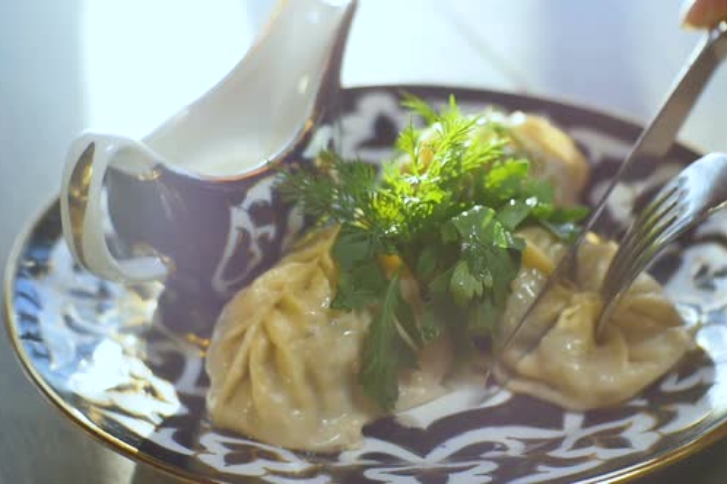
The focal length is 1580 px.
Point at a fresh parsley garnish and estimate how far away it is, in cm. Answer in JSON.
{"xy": [428, 232], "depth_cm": 50.9}
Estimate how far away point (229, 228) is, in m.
0.52
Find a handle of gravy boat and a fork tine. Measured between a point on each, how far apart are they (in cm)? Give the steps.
Handle of gravy boat: at (94, 212), depth ≈ 47.1 cm
Fork tine: at (641, 235), depth ≈ 51.9 cm
Offset across the image ≈ 17.0 cm
Depth offset = 51.9 - 47.1 = 4.8 cm
Straight-line distance = √(offset across the image² + depth offset²) = √(17.0² + 4.8²) = 17.7 cm
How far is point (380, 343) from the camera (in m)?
0.50
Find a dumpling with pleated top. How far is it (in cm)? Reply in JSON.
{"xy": [302, 359], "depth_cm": 50.7}
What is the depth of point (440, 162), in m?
0.51
